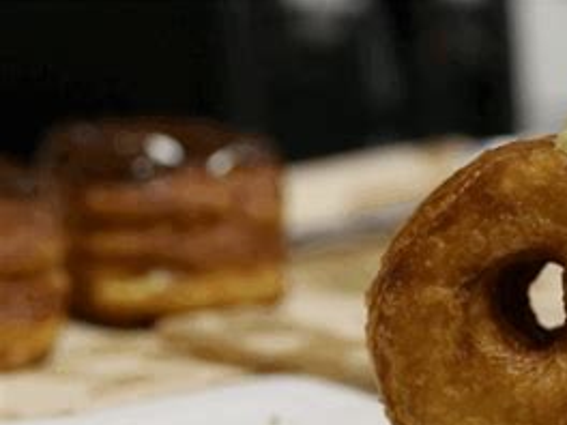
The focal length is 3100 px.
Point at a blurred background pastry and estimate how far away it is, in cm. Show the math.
Position in the image: (166, 215)
Endpoints: (41, 179), (282, 247)
Span in pixels = √((282 - 41)² + (247 - 179)²) = 250 px
Actual span ≈ 8.5 cm
Depth = focal length × actual span / span in pixels = 3100 × 8.5 / 250 = 105.4 cm
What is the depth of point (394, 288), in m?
0.673
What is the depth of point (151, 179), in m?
1.045
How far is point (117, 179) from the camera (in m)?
1.048
